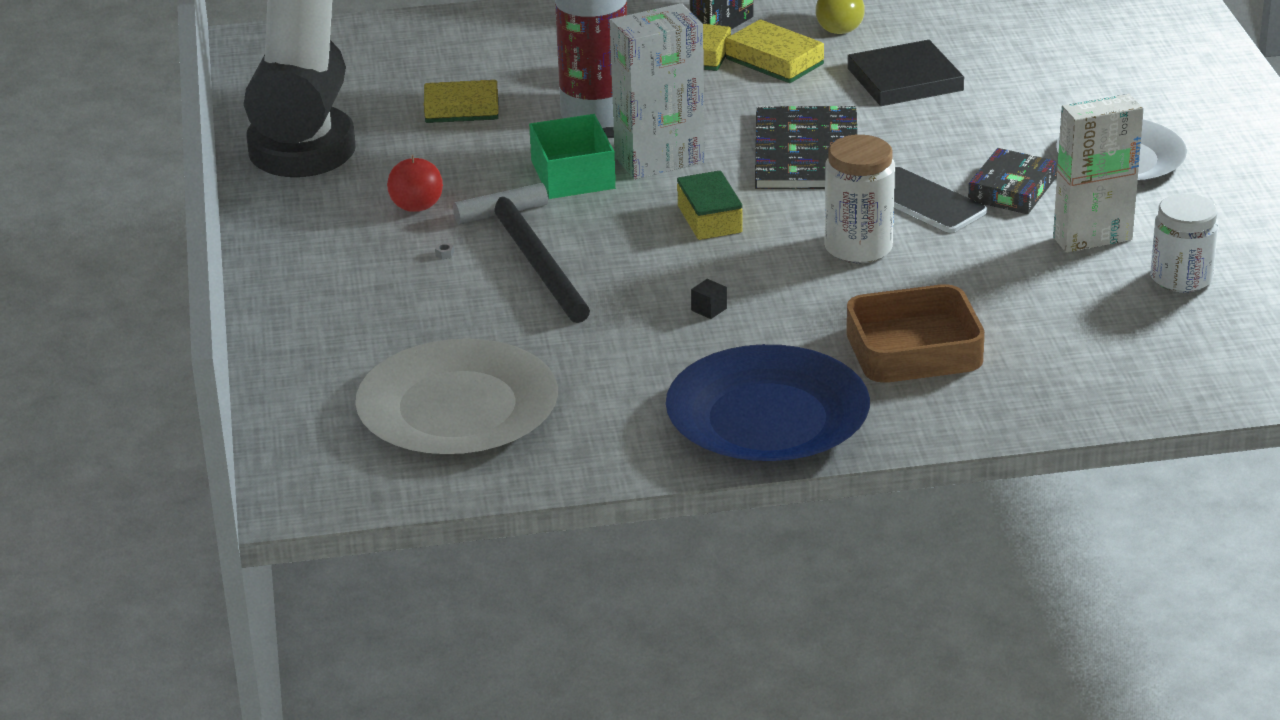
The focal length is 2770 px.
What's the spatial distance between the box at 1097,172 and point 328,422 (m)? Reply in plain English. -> Point 328,422 lies at a distance from the box at 1097,172 of about 0.91 metres.
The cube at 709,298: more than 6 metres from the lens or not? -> Nope
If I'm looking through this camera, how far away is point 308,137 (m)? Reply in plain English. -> The photo places point 308,137 at a depth of 3.35 metres.
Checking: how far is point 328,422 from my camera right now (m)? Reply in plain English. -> The estimated depth of point 328,422 from the camera is 2.94 metres.
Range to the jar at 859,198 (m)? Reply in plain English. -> By my estimate, the jar at 859,198 is 3.12 metres from the camera.
